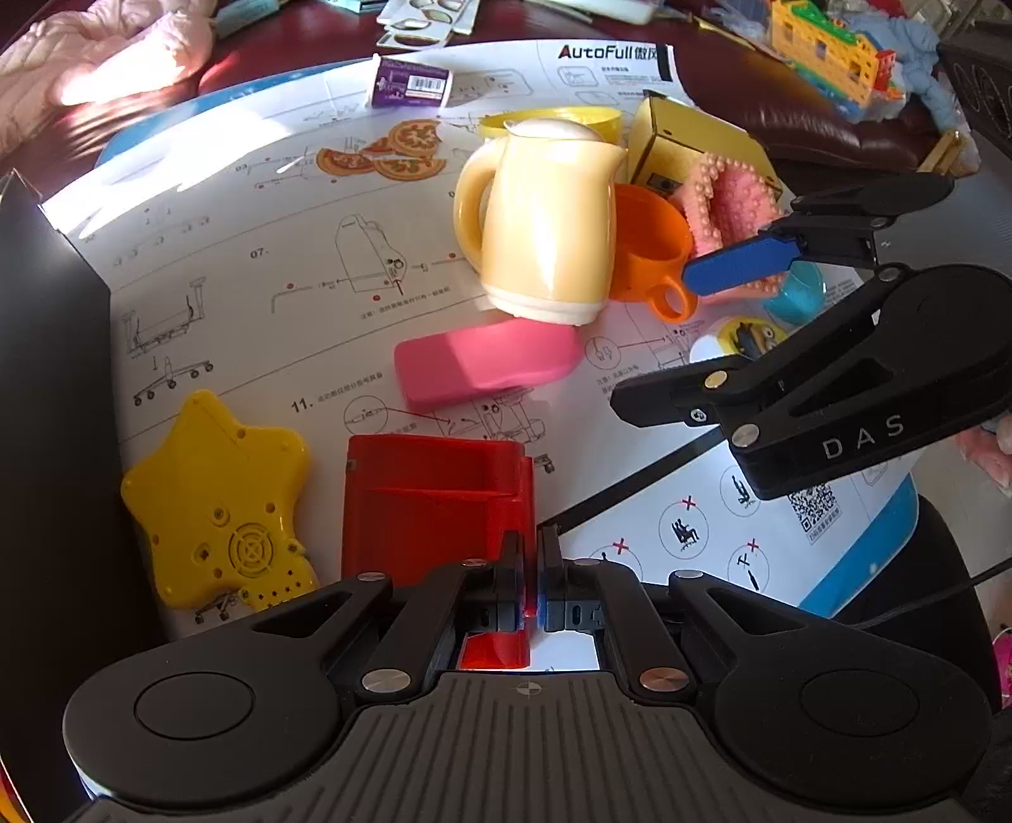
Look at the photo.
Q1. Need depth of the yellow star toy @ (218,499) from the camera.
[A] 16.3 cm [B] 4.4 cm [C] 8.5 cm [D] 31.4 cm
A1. [A] 16.3 cm

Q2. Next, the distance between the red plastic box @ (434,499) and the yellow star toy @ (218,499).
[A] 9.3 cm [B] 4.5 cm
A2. [A] 9.3 cm

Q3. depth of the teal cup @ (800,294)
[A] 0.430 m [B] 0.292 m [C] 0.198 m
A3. [B] 0.292 m

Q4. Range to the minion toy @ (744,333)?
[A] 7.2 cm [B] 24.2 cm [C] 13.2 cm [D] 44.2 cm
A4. [B] 24.2 cm

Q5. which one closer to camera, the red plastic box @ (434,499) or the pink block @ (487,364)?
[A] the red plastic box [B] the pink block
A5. [A] the red plastic box

